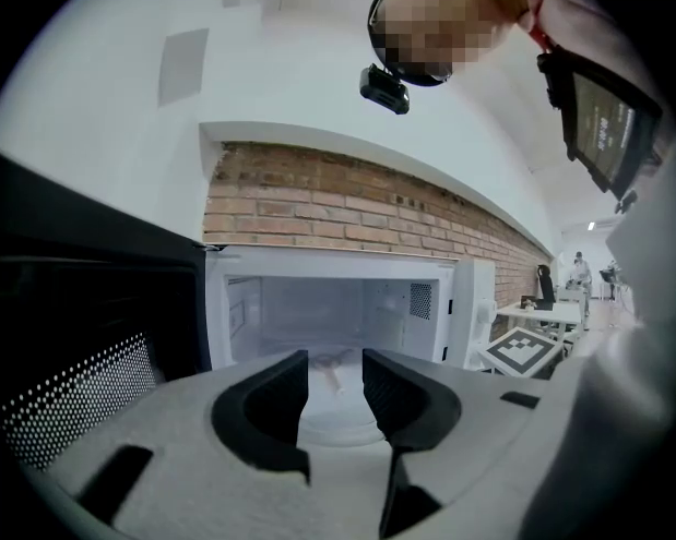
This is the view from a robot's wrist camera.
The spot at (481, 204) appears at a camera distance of 78.2 cm.
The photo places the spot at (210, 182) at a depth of 44.6 cm.
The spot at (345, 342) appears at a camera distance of 43.0 cm.
